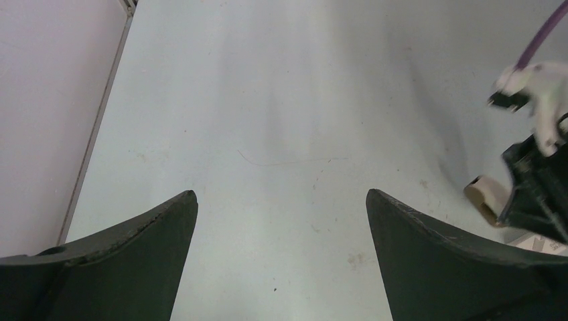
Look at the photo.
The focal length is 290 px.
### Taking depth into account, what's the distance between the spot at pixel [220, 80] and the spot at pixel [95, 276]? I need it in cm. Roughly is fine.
The distance is about 46 cm.

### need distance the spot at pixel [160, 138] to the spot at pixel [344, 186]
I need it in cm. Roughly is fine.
I'd say 29 cm.

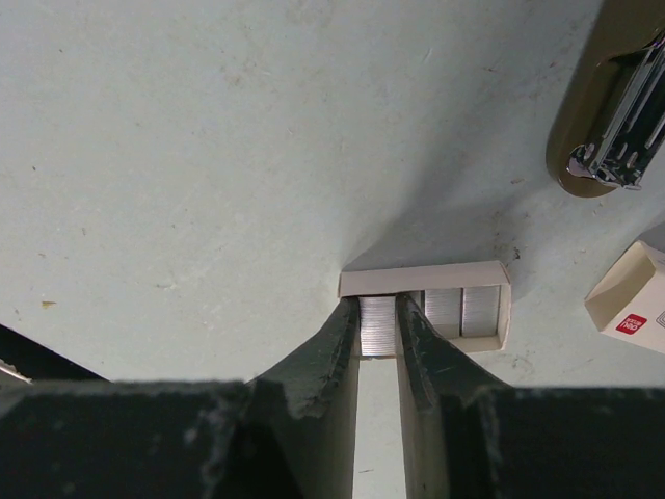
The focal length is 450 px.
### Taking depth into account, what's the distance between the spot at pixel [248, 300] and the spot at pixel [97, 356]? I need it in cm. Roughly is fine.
The distance is about 6 cm.

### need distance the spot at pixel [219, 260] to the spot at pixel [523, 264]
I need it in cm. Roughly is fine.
I'd say 10 cm.

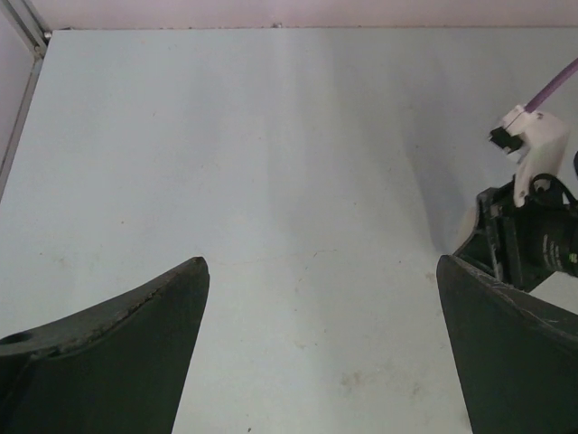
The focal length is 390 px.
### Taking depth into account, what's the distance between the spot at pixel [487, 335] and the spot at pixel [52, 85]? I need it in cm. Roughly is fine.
The distance is about 65 cm.

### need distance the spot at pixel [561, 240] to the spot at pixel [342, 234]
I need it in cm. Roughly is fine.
I'd say 24 cm.

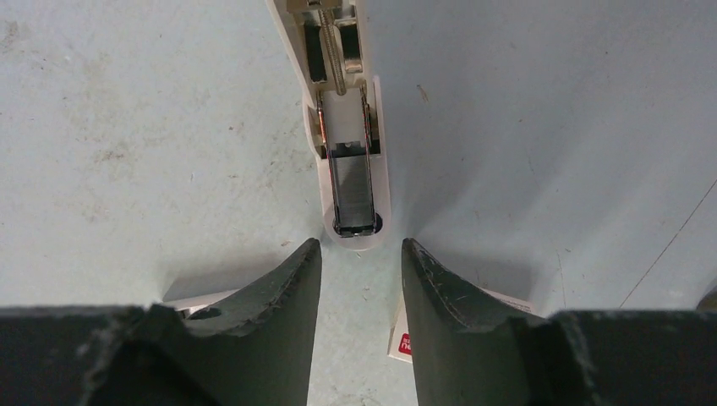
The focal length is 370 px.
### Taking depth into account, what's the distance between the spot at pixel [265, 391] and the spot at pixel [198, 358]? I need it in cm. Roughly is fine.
The distance is about 3 cm.

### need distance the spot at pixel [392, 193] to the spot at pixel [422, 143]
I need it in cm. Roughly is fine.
I'd say 2 cm.

